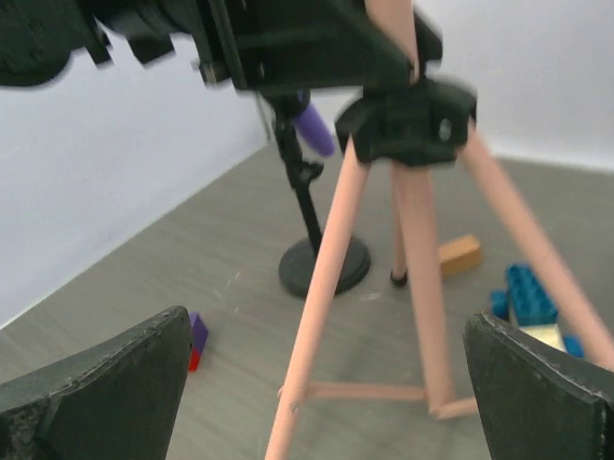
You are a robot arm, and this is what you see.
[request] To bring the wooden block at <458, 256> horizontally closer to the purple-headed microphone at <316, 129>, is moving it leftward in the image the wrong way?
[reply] No.
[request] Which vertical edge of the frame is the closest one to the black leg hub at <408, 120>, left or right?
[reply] Right.
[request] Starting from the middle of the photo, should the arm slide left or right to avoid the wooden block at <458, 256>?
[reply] Left.
